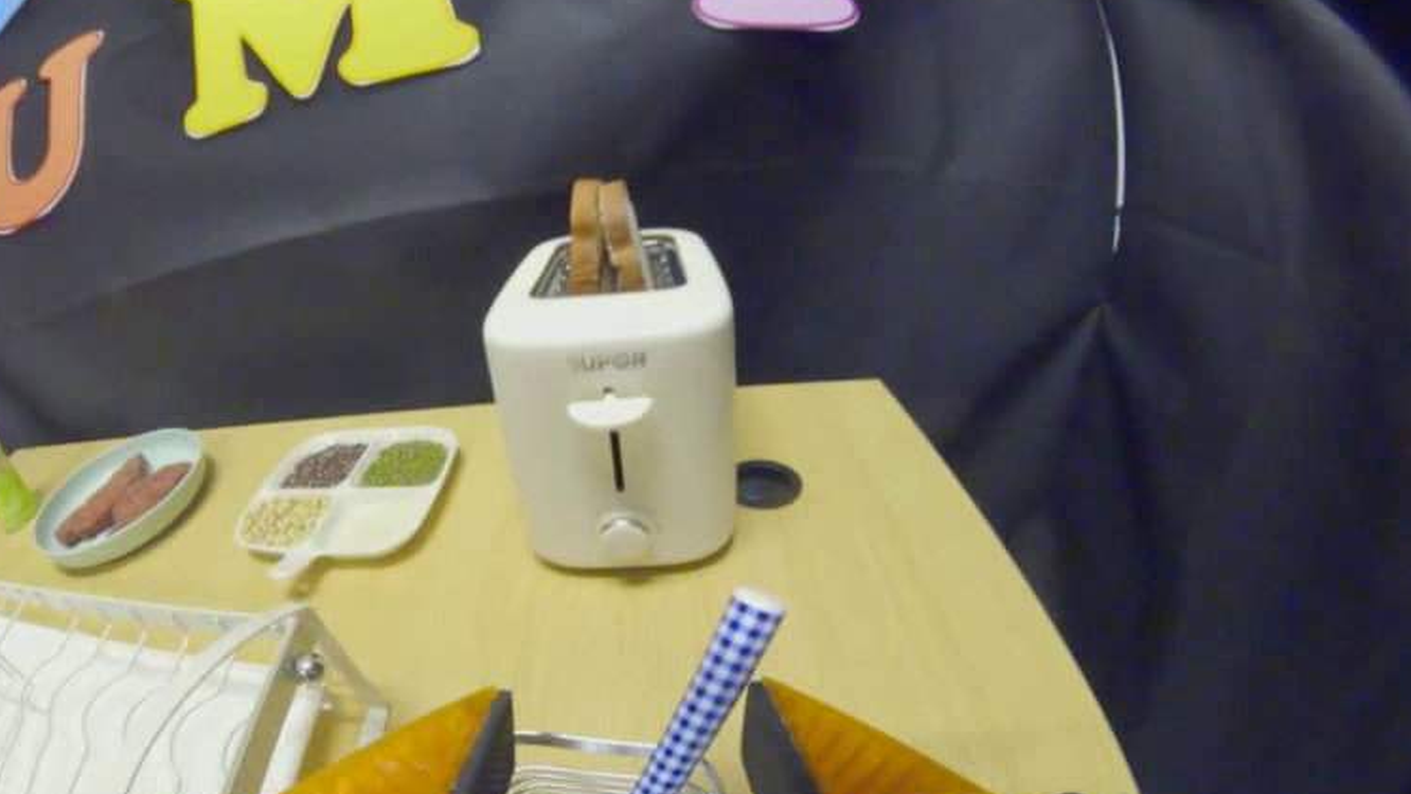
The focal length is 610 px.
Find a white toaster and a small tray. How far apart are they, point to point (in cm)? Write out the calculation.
White toaster: at (616, 360), depth ~ 26.0 cm
Small tray: at (372, 516), depth ~ 39.0 cm
Gap in the image plane ~ 19.3 cm
Depth gap = 39.0 - 26.0 = 13.0 cm
Total distance = sqrt(gap in the image plane**2 + depth gap**2) = sqrt(19.3**2 + 13.0**2) = 23.3 cm
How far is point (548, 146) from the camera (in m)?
0.481
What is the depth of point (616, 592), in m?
0.330
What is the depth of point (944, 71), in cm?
41.9
